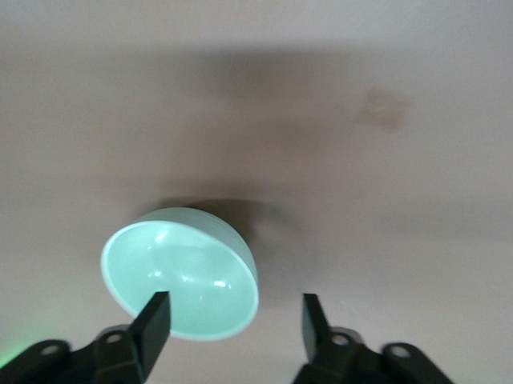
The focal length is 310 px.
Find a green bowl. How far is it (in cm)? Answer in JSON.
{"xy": [180, 251], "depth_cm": 29.0}
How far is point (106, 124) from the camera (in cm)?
25.2
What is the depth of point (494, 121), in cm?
20.4
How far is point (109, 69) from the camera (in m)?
0.229
